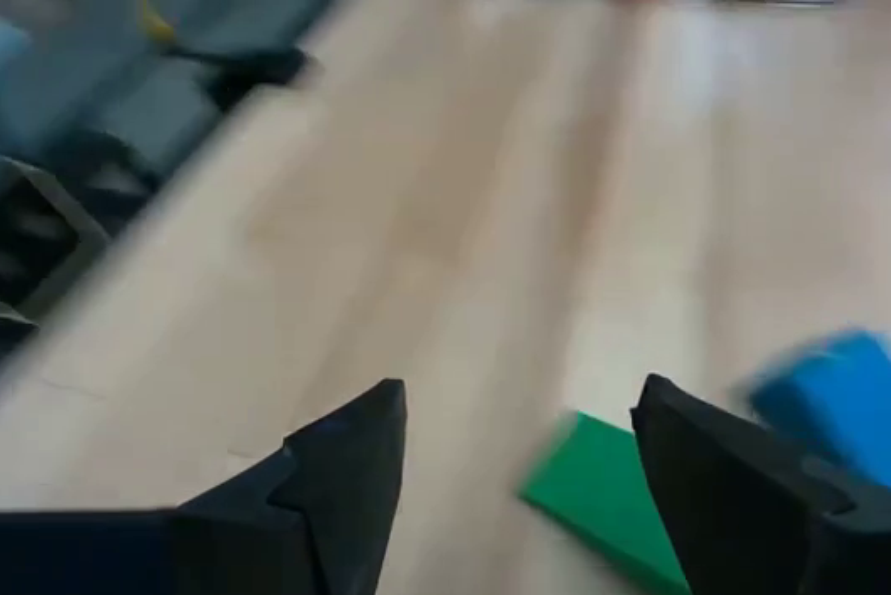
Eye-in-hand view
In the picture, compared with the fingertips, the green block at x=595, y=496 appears lower.
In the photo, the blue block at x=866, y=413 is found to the right of the gripper.
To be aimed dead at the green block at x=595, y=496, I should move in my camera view down.
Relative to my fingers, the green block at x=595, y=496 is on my right.
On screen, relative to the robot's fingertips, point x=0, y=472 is lower.
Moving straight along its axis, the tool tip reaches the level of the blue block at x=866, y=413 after 19 mm.
